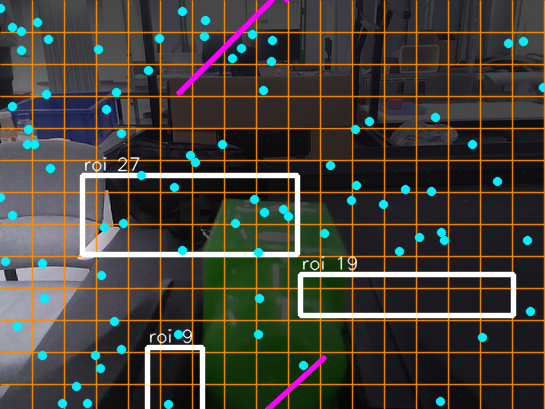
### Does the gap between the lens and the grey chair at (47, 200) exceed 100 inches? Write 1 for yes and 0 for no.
0

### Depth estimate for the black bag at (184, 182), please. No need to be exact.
36 inches

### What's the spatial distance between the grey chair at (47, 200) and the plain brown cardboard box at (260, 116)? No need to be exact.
29 inches

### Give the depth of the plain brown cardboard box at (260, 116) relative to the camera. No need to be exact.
41 inches

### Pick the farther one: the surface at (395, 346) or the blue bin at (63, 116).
The blue bin at (63, 116)

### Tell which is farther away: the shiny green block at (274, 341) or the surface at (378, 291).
The surface at (378, 291)

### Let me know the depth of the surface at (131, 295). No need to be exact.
26 inches

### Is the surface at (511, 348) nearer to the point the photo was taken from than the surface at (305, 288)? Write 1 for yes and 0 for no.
0

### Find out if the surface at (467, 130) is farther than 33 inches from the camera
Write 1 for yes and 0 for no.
1

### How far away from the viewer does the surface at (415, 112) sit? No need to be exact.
91 inches

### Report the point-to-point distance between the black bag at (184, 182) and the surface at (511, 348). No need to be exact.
25 inches

